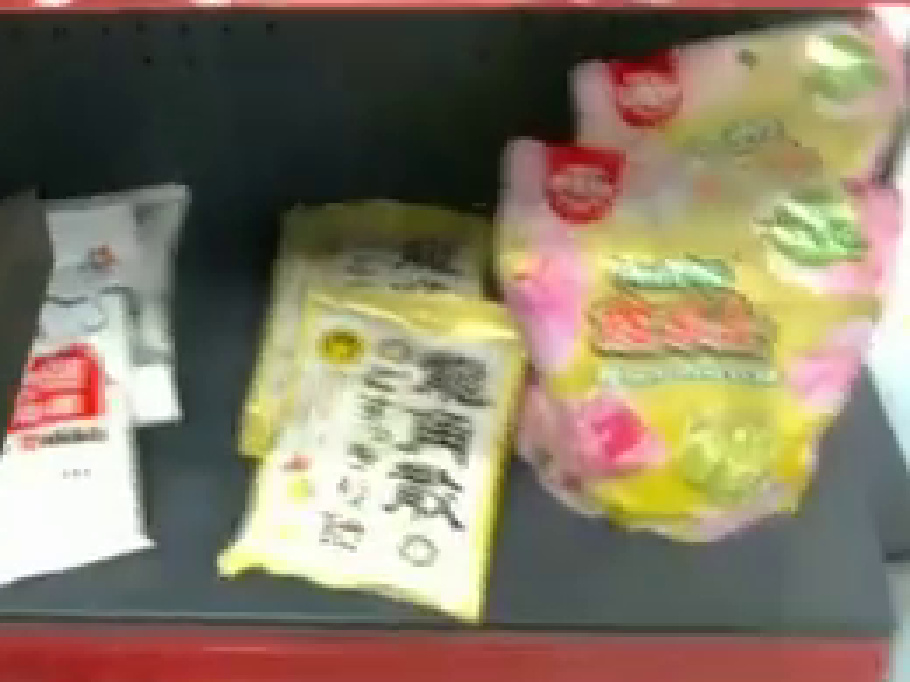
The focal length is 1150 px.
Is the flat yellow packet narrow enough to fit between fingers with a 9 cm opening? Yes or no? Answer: No.
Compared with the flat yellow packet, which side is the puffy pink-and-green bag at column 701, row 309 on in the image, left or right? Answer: Right.
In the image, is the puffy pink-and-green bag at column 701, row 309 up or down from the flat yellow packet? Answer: Up.
